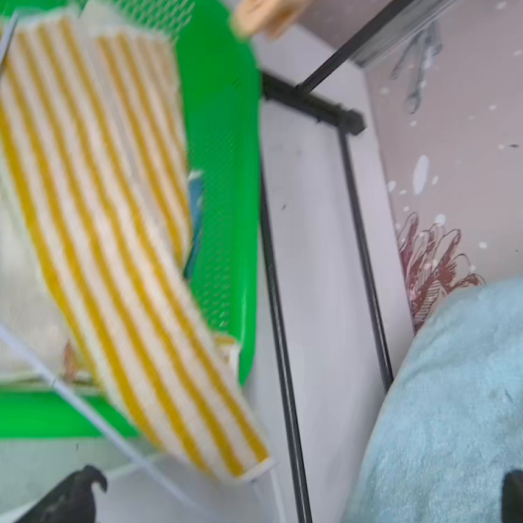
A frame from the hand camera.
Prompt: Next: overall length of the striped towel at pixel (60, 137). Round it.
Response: around 31 cm

